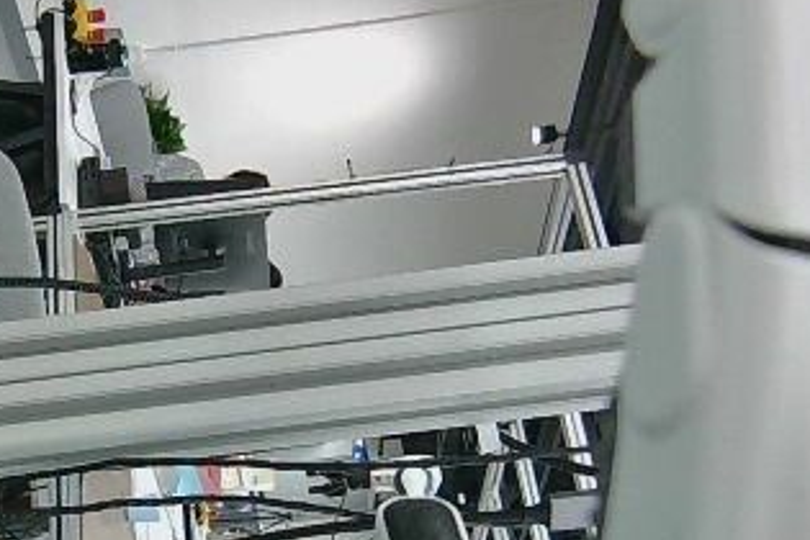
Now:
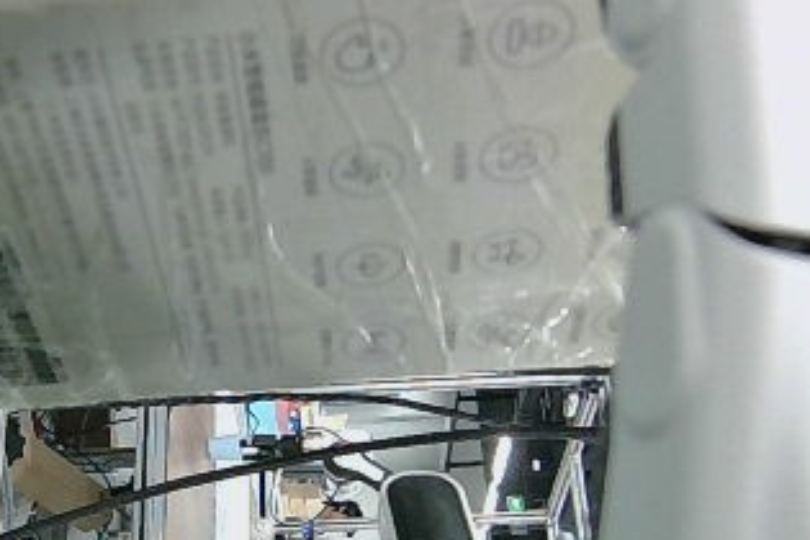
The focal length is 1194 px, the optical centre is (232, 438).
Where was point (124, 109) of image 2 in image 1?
moved
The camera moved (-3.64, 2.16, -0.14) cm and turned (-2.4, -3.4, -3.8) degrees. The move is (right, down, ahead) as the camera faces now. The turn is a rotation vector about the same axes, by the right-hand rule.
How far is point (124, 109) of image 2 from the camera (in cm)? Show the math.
Match in image 1: it moved, so can't triangulate
Depth by eye: about 15.1 cm
